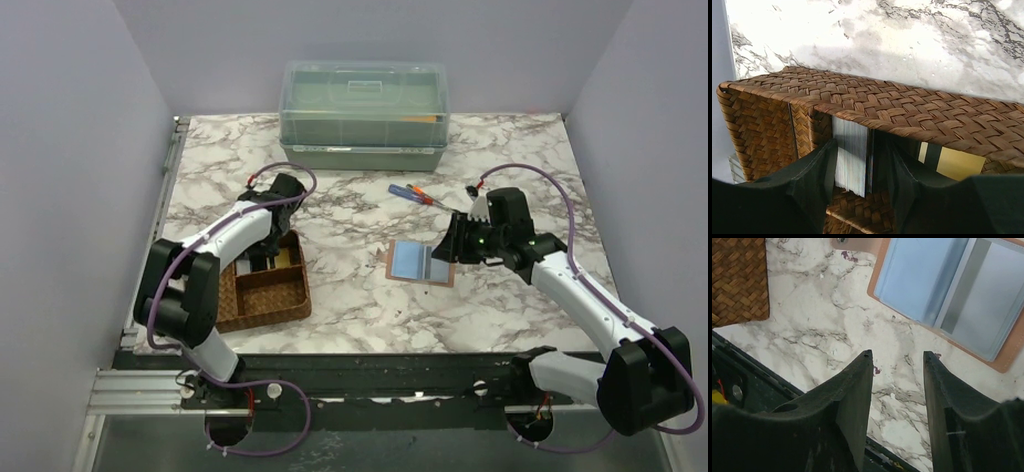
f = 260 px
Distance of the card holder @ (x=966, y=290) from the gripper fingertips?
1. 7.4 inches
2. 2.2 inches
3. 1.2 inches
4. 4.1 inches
4

